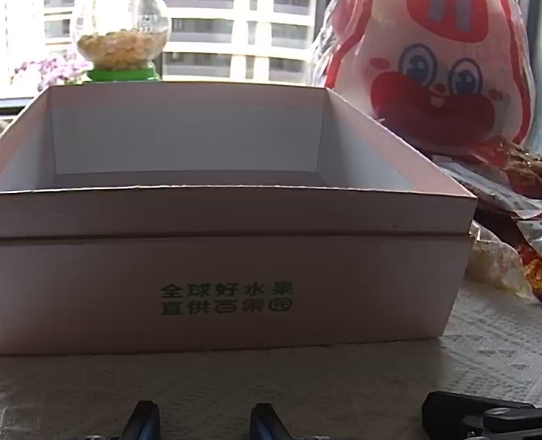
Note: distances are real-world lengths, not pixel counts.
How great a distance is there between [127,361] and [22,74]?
5.872ft

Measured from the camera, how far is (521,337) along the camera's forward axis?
227 millimetres

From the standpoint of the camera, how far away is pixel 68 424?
149 mm

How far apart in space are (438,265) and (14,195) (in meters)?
0.159

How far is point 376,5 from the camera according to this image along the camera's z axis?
0.419 meters

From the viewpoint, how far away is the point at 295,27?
1.985 m

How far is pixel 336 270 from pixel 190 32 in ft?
6.479

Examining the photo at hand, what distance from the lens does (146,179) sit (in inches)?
13.61

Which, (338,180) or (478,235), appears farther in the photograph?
(338,180)

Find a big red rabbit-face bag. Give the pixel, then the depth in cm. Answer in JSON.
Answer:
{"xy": [433, 49], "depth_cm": 41.8}

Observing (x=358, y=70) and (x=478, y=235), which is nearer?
(x=478, y=235)

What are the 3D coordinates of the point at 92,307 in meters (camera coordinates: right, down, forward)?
(-0.063, 0.030, 0.173)

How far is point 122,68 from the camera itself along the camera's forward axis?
408 millimetres

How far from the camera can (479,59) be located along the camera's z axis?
1.391 ft

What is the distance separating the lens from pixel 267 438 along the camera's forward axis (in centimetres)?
11.7

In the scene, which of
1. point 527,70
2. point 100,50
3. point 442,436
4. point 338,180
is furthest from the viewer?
point 527,70

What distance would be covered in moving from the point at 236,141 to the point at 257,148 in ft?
0.053

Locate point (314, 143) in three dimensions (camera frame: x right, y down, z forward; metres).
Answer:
(0.032, -0.056, 0.370)
